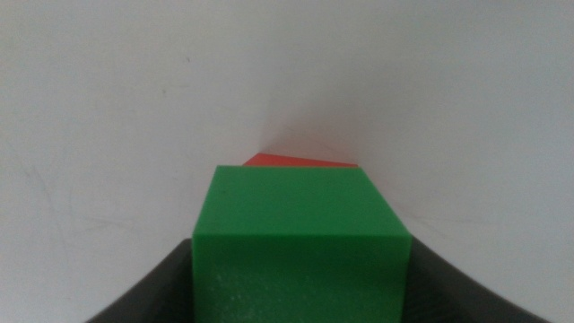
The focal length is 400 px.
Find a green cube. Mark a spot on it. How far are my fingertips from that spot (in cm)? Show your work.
Where the fingertips would meet: at (304, 261), depth ≈ 11.9 cm
Green cube: at (301, 237), depth ≈ 9.7 cm
Ahead = object depth − fingertip depth = 9.7 − 11.9 = -2.2 cm
Right of the fingertips ≈ -0.1 cm
Down from the fingertips ≈ -1.1 cm
Total distance = √(ahead² + right² + down²) = √((-2.2)² + (-0.1)² + (-1.1)²) = 2.5 cm
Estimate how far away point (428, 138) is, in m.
0.194
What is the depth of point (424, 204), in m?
0.198
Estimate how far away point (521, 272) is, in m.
0.199
